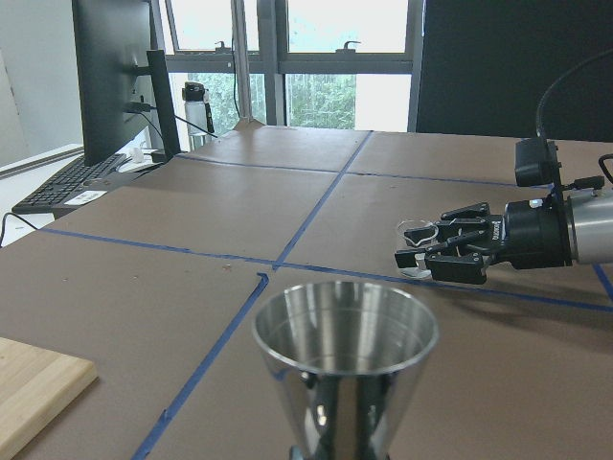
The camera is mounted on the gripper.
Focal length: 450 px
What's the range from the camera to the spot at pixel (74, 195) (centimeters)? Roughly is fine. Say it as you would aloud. ninety-five centimetres
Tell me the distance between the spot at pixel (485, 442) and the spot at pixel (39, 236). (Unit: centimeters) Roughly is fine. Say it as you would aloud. sixty-five centimetres
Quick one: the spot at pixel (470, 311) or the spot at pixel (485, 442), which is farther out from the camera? the spot at pixel (470, 311)
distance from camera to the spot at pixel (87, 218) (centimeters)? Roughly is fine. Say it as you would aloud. seventy-three centimetres
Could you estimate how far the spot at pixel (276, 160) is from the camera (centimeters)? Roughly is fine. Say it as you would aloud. one hundred two centimetres
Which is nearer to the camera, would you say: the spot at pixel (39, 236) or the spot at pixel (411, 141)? the spot at pixel (39, 236)
